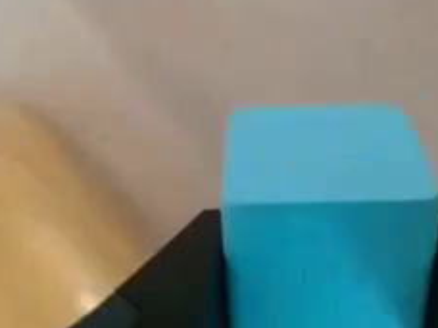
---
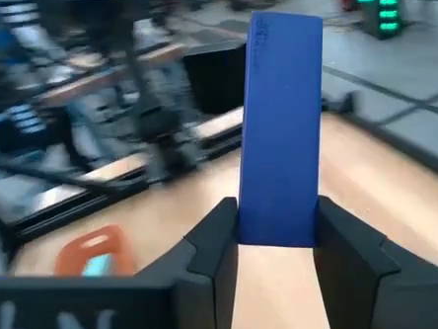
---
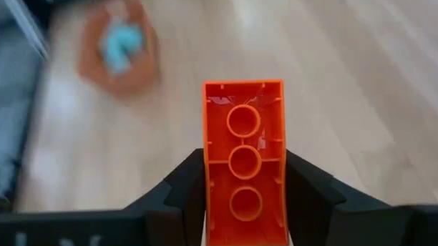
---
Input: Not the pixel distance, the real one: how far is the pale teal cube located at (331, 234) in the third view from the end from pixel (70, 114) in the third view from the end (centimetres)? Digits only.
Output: 12.6
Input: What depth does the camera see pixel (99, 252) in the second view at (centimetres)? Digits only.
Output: 52.5
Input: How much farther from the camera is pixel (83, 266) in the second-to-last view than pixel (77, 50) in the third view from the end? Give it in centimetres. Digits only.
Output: 33.9
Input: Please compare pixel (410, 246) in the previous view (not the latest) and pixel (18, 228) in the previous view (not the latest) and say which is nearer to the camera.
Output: pixel (410, 246) in the previous view (not the latest)
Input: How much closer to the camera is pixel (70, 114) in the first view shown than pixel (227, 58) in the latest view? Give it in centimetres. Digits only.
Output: 13.4
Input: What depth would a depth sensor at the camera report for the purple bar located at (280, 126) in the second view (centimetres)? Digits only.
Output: 10.1
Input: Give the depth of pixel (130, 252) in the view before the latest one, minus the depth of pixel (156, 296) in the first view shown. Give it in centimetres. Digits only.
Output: 47.3
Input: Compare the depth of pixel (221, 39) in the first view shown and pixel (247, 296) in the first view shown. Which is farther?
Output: pixel (221, 39) in the first view shown
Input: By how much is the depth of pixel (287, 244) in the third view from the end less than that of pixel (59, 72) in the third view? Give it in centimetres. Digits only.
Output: 32.6
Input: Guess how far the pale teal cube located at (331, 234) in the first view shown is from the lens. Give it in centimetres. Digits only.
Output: 8.2
